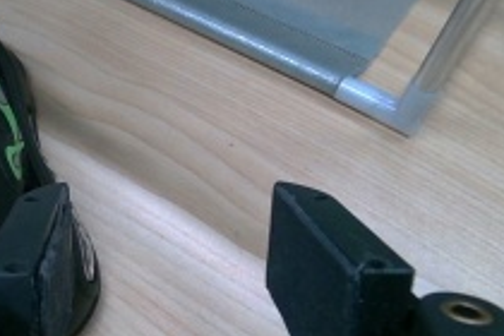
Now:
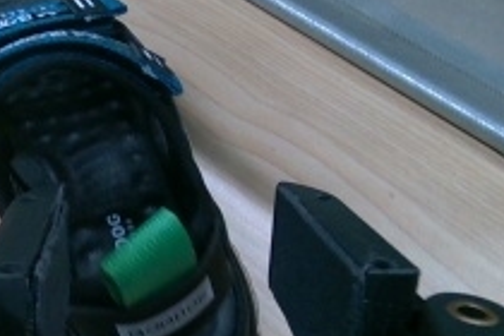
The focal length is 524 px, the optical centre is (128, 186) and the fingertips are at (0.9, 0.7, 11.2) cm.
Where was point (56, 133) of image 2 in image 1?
out of view
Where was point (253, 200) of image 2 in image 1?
[102, 163]
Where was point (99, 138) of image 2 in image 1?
out of view
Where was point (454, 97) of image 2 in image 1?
[284, 50]
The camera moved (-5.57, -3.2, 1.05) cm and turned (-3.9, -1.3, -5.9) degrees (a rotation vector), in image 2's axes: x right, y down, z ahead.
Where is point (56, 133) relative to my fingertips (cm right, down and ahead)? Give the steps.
Match in image 1: out of view, so can't triangulate
Depth by eye: about 21.3 cm
Right of the camera = (x - centre x) * depth / focal length = (56 - 128) * 21.3 / 524 = -2.9 cm
Down from the camera = (y - centre y) * depth / focal length = (133 - 186) * 21.3 / 524 = -2.2 cm
From the fingertips = (right, down, depth) - fingertips = (-2.9, -2.2, 21.3) - (0.9, 0.7, 11.2) = (-3.8, -2.9, 10.1) cm
Between the fingers? no
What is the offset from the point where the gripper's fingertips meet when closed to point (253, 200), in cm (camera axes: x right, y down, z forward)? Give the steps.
Match in image 1: (102, 163)
Lens distortion: small
Corrected for the turn = (102, 163) rotated by (3.9, 1.3, 5.9) degrees = (118, 125)
Shift in x = 118 - 253 = -135 px
Pixels from centre = 118 - 128 = -10 px
Depth = (focal length * move right - pixels from centre * move ahead) / shift = (524 * (-5.57) - (-10) * 1.05) / (-135) = (-2918.68 - (-10.5)) / (-135) = -2908.18 / (-135) = 21.5 cm
Right of the camera = (x - centre x) * depth / focal length = (253 - 128) * 21.5 / 524 = 5.1 cm
Down from the camera = (y - centre y) * depth / focal length = (200 - 186) * 21.5 / 524 = 0.6 cm
From the fingertips = (right, down, depth) - fingertips = (5.1, 0.6, 21.5) - (0.9, 0.7, 11.2) = (4.2, -0.1, 10.3) cm
Between the fingers? no
